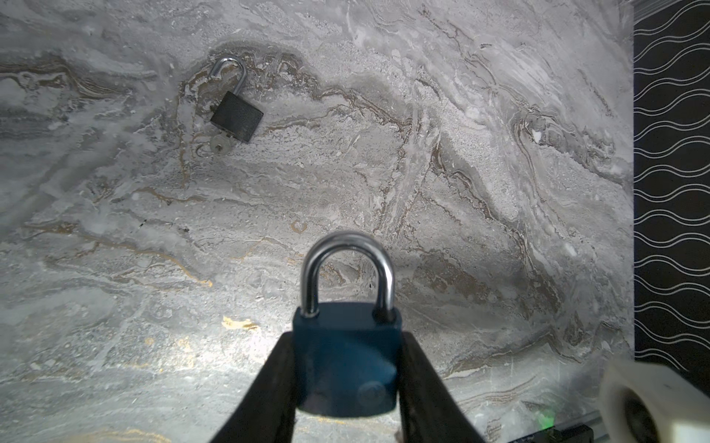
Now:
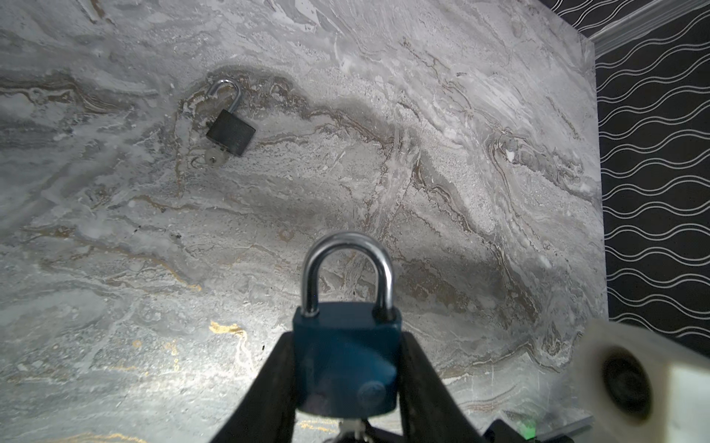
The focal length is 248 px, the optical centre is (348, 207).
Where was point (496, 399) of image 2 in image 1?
[515, 390]
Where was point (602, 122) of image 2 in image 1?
[638, 96]
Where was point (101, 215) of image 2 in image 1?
[104, 209]
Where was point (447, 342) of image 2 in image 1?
[466, 334]
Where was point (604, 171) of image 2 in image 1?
[637, 150]
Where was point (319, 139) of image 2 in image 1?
[332, 122]
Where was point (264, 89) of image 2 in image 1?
[271, 67]
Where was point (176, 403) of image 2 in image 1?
[192, 399]
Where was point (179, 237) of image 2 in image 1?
[187, 231]
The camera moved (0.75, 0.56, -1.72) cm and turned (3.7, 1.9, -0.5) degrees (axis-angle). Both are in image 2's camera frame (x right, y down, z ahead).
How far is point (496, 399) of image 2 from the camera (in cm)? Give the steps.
Match in image 1: (515, 390)
Lens distortion: small, but non-square pixels can throw off triangulation
Estimated depth ≈ 34.3 cm
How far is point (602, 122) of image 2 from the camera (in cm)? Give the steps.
Match in image 1: (638, 96)
Lens distortion: small, but non-square pixels can throw off triangulation
Estimated depth ≈ 57.2 cm
